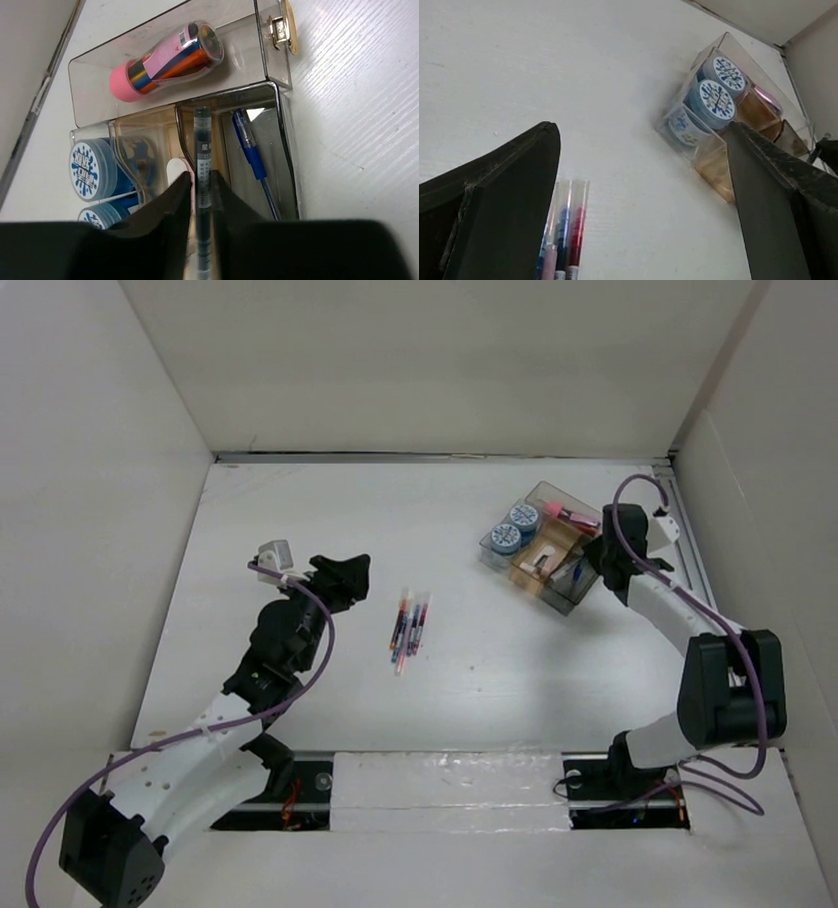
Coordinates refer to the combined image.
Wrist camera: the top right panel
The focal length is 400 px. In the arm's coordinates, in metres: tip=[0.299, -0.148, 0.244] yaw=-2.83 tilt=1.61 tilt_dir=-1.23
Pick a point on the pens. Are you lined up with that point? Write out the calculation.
Pens: pixel (560, 265)
Going straight down, the gripper lands at: (444, 275)
Offset right in the picture ≈ 0.088 m
Offset up in the picture ≈ 0.025 m
Picture right, in the arm's axes = (cos(yaw), sin(yaw)) = (cos(-2.83), sin(-2.83)) = (-0.952, -0.307)
Picture up, in the arm's axes = (-sin(yaw), cos(yaw)) = (0.307, -0.952)
Move = offset right * picture right + offset up * picture up = 0.088 * (-0.952, -0.307) + 0.025 * (0.307, -0.952) = (-0.076, -0.051) m
New position = tip + move = (0.299, -0.148) + (-0.076, -0.051) = (0.223, -0.199) m
Distance to move = sqrt((-0.076)^2 + (-0.051)^2) = 0.092 m
Lined up (within 0.02 m)? 0.092 >= 0.02, so no
